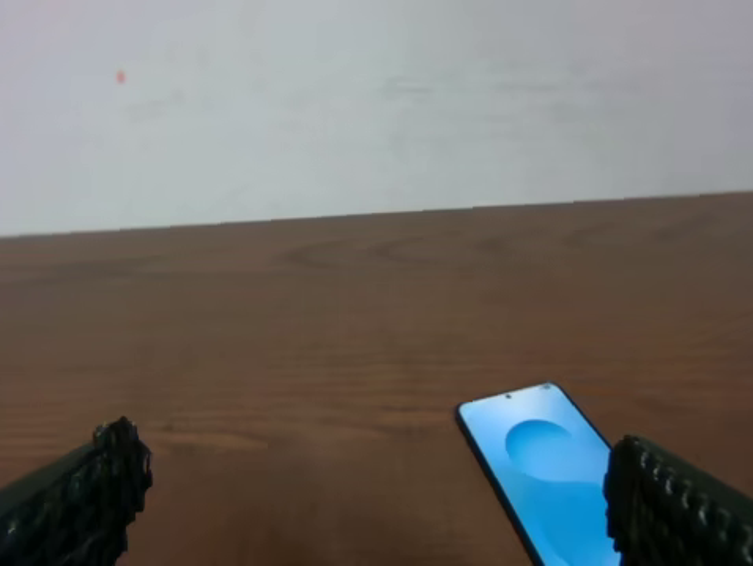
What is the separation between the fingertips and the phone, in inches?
9.2
